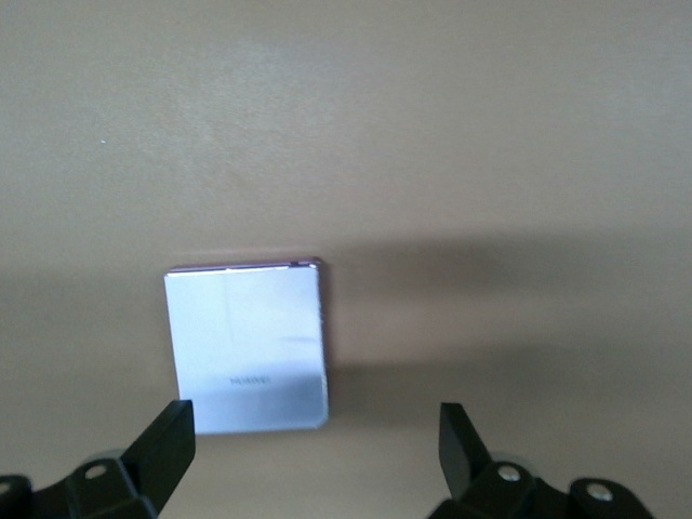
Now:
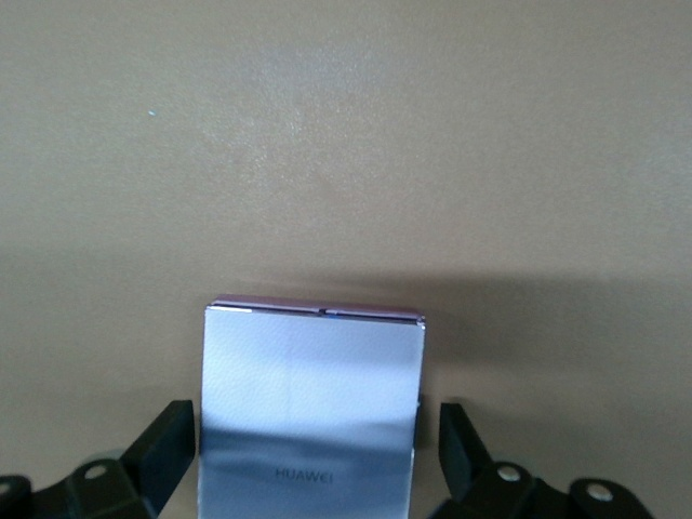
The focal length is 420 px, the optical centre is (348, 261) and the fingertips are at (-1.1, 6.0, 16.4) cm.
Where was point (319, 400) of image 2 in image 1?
[252, 328]
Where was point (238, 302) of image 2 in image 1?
[186, 268]
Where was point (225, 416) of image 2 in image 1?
[190, 347]
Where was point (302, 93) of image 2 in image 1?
[210, 113]
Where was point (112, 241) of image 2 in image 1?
[91, 239]
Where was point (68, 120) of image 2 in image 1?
[42, 154]
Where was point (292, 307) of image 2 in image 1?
[222, 266]
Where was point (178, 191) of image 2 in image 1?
[133, 196]
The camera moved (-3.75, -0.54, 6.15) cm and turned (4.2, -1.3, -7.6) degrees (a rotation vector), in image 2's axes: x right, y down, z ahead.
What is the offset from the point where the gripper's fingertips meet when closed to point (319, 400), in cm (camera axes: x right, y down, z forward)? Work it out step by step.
Same point in image 1: (252, 328)
Lens distortion: small
Without the rotation = (252, 328) rotated by (-4.2, 1.3, 7.6) degrees = (251, 347)
Parallax in x = 251 - 319 = -68 px
Pixels from centre = 251 - 348 = -97 px
Depth = (focal length × move right - pixels from centre × move ahead) / parallax = (420 × (-3.75) - (-97) × 6.15) / (-68) = (-1575 - (-596.55)) / (-68) = -978.45 / (-68) = 14.4 cm
Right of the camera = (x - centre x) × depth / focal length = (319 - 348) × 14.4 / 420 = -1.0 cm
Down from the camera = (y - centre y) × depth / focal length = (400 - 261) × 14.4 / 420 = 4.8 cm
Offset = (right, down, depth) - fingertips = (-1.0, 4.8, 14.4) - (-1.1, 6.0, 16.4) = (0.1, -1.2, -2.0) cm
Would the fingertips close on that exact spot? maybe
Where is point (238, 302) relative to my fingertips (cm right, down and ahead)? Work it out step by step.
Same point in image 1: (186, 268)
Lens distortion: small
Without the rotation = (186, 268) rotated by (-4.2, 1.3, 7.6) degrees = (195, 278)
Parallax in x = 195 - 238 = -43 px
Pixels from centre = 195 - 348 = -153 px
Depth = (focal length × move right - pixels from centre × move ahead) / parallax = (420 × (-3.75) - (-153) × 6.15) / (-43) = (-1575 - (-940.95)) / (-43) = -634.05 / (-43) = 14.7 cm
Right of the camera = (x - centre x) × depth / focal length = (238 - 348) × 14.7 / 420 = -3.9 cm
Down from the camera = (y - centre y) × depth / focal length = (302 - 261) × 14.7 / 420 = 1.4 cm
Offset = (right, down, depth) - fingertips = (-3.9, 1.4, 14.7) - (-1.1, 6.0, 16.4) = (-2.8, -4.6, -1.7) cm
Would the fingertips close on that exact spot? no
